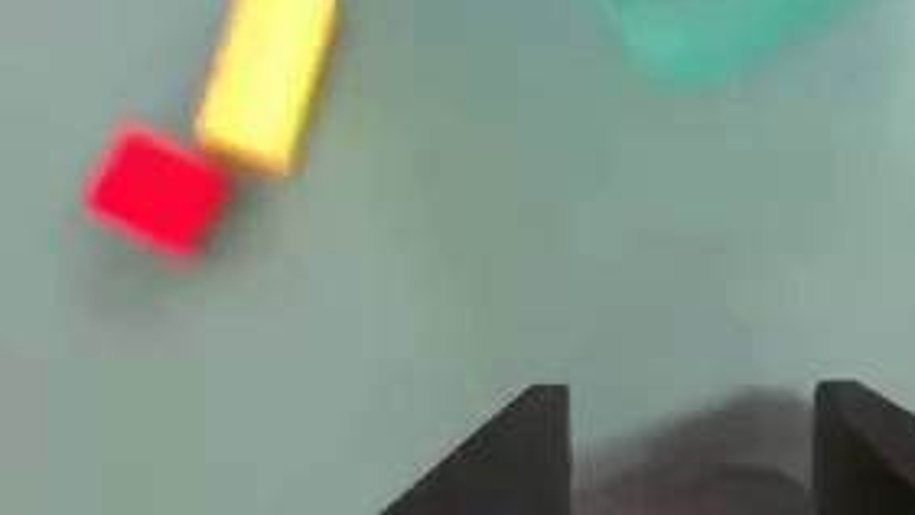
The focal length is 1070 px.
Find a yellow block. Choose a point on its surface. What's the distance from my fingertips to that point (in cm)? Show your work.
Where the fingertips would meet: at (719, 447), depth ~ 10.9 cm
Yellow block: at (278, 27), depth ~ 33.0 cm
Forward = object depth - fingertip depth = 33.0 - 10.9 = 22.1 cm
Right of the fingertips ~ -11.5 cm
Down from the fingertips ~ -9.3 cm
Total distance = sqrt(forward**2 + right**2 + down**2) = sqrt(22.1**2 + (-11.5)**2 + (-9.3)**2) = 26.6 cm
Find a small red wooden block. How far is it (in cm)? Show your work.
Location: (154, 190)
Edges: (134, 232), (181, 145)
Size in pixels = sqrt((181 - 134)**2 + (232 - 145)**2) = 99 px
Actual size ~ 3.0 cm
Depth = focal length * actual size / size in pixels = 1070 * 3.0 / 99 = 32.4 cm
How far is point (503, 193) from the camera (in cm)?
33.7
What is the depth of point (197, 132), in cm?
32.6
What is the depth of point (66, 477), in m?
0.330
